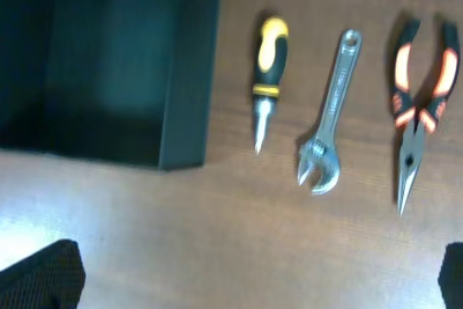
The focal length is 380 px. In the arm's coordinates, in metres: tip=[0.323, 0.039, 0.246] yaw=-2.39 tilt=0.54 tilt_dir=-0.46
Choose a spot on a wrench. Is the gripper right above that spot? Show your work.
Wrench: pixel (319, 157)
Going straight down, the gripper lands at: (320, 183)
Error right in the image ≈ -0.001 m
Error up in the image ≈ 0.023 m
Image right, in the arm's axes = (cos(yaw), sin(yaw)) = (cos(-2.39), sin(-2.39)) = (-0.731, -0.683)
Image up, in the arm's axes = (-sin(yaw), cos(yaw)) = (0.683, -0.731)
Move = error right × image right + error up × image up = -0.001 × (-0.731, -0.683) + 0.023 × (0.683, -0.731) = (0.016, -0.016) m
Goal = tip + move = (0.323, 0.039) + (0.016, -0.016) = (0.339, 0.023) m
Distance to move = √(0.016² + (-0.016)²) = 0.023 m
Lined up (within 0.02 m)? 0.023 ≥ 0.02, so no
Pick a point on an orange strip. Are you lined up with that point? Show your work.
Orange strip: pixel (447, 76)
Going straight down, the gripper lands at: (320, 183)
Error right in the image ≈ 0.107 m
Error up in the image ≈ 0.091 m
Image right, in the arm's axes = (cos(yaw), sin(yaw)) = (cos(-2.39), sin(-2.39)) = (-0.731, -0.683)
Image up, in the arm's axes = (-sin(yaw), cos(yaw)) = (0.683, -0.731)
Move = error right × image right + error up × image up = 0.107 × (-0.731, -0.683) + 0.091 × (0.683, -0.731) = (-0.016, -0.140) m
Goal = tip + move = (0.323, 0.039) + (-0.016, -0.140) = (0.307, -0.101) m
Distance to move = √((-0.016)² + (-0.140)²) = 0.141 m
Lined up (within 0.02 m)? 0.141 ≥ 0.02, so no
